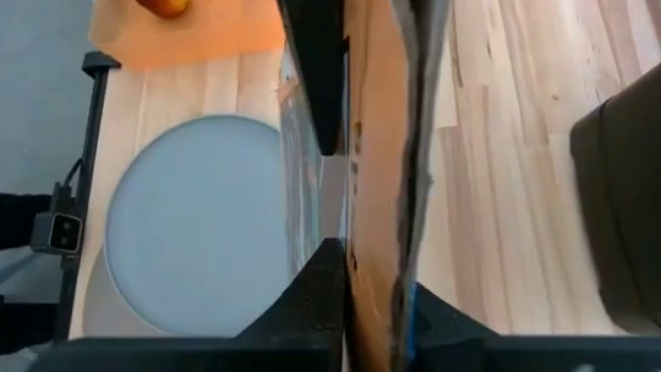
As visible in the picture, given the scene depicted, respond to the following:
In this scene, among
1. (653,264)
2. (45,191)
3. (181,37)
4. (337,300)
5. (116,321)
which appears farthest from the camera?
(45,191)

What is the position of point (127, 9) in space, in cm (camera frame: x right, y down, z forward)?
(-29.0, -25.3, 54.3)

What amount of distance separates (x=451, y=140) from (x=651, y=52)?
257 millimetres

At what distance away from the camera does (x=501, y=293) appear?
42.3cm

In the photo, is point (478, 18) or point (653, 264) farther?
point (478, 18)

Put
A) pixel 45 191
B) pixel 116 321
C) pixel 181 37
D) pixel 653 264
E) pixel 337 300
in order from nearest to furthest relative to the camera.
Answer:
pixel 337 300 < pixel 653 264 < pixel 116 321 < pixel 181 37 < pixel 45 191

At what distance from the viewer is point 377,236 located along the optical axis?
6.9 cm

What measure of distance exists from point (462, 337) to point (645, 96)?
389 mm

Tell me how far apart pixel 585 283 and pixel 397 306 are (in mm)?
445

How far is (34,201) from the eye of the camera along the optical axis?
90.8 cm

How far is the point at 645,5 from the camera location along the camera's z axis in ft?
1.626

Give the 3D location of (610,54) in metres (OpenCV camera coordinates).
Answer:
(0.333, -0.157, 0.484)

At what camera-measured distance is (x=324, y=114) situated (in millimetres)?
104

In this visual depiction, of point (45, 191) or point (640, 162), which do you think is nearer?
point (640, 162)

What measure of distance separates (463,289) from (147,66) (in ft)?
1.656

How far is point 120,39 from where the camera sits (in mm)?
506

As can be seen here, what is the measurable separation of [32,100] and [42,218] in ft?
4.842

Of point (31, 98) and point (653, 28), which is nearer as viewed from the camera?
point (653, 28)

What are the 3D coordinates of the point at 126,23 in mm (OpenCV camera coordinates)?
(-288, -229, 537)

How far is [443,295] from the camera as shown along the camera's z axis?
1.402 feet

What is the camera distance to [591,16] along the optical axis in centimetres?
49.9

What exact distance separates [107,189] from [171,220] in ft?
0.367

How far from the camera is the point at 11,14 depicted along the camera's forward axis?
1694mm
